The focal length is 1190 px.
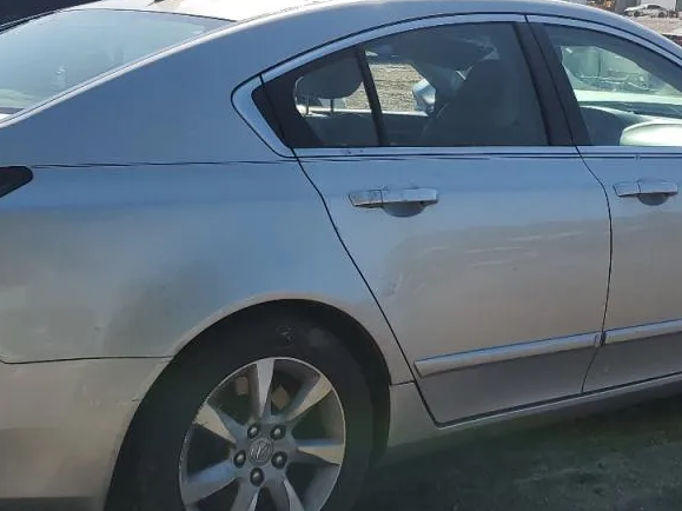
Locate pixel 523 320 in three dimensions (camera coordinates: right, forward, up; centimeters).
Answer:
(56, 366, -20)

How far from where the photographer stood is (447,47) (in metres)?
3.78

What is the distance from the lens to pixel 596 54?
4.17 metres

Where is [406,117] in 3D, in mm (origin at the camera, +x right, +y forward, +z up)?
(197, 3599, 414)

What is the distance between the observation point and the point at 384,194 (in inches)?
132

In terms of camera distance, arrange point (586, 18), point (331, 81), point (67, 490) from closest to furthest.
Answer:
1. point (67, 490)
2. point (331, 81)
3. point (586, 18)

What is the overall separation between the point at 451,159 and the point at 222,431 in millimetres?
1093

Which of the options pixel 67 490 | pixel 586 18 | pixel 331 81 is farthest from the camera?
pixel 586 18

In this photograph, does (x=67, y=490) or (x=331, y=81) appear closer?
(x=67, y=490)

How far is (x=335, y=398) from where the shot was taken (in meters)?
3.29

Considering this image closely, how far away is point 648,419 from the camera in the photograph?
4.81 m

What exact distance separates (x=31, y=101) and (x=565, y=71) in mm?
1785

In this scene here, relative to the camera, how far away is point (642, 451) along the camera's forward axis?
446 cm

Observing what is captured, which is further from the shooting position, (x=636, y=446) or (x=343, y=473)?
(x=636, y=446)

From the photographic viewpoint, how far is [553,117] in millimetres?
3910

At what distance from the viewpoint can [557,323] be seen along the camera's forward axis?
3.76m

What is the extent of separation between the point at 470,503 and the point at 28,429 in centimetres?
169

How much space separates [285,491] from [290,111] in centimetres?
104

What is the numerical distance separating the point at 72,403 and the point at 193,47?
40.6 inches

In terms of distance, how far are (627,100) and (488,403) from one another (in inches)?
51.0

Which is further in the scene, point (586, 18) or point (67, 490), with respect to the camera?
point (586, 18)

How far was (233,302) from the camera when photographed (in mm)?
2985

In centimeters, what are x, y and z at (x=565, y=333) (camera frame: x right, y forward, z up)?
(71, 380, -25)
